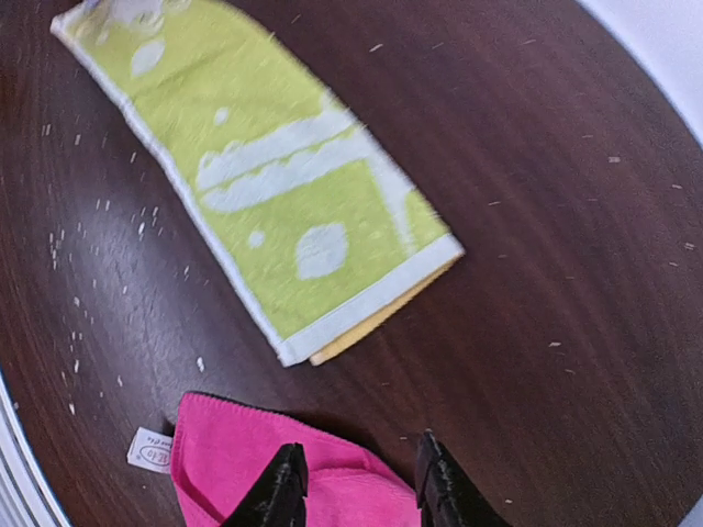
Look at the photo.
What about the towel at (323, 236), within 90 millimetres of the jaw tips? Answer: No
